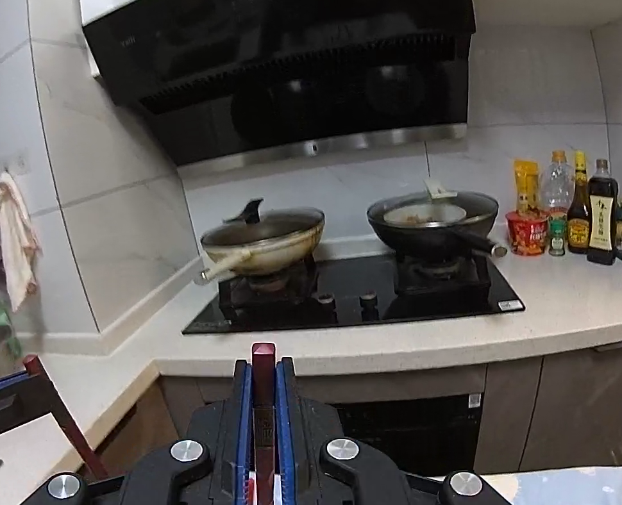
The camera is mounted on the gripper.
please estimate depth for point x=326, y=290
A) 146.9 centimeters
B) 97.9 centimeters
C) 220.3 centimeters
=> B
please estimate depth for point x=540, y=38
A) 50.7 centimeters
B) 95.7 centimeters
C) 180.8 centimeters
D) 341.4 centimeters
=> B
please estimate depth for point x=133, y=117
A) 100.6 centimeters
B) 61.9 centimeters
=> A
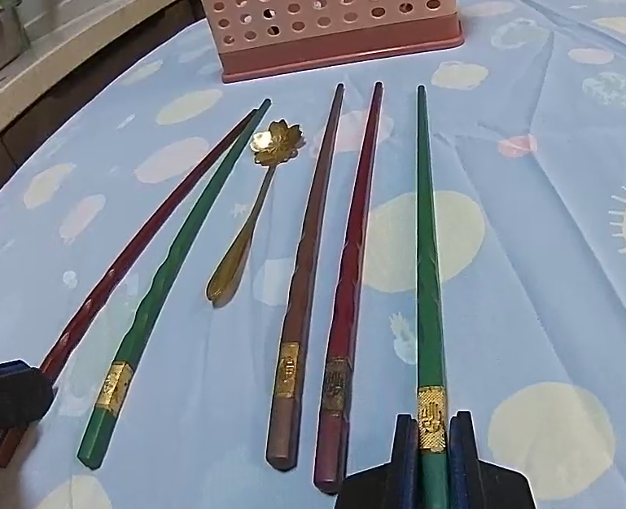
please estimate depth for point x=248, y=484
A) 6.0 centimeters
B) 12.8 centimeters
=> B
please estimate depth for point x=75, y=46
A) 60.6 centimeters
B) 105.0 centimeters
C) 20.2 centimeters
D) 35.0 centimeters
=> A
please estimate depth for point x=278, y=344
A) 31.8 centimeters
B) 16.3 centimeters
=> B
